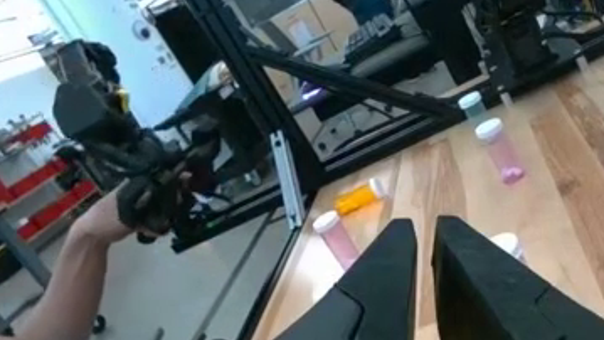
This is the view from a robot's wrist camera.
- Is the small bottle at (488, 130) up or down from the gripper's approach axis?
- It's down.
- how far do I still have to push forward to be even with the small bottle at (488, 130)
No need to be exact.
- Around 16 inches to go.
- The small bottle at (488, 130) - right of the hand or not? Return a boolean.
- true
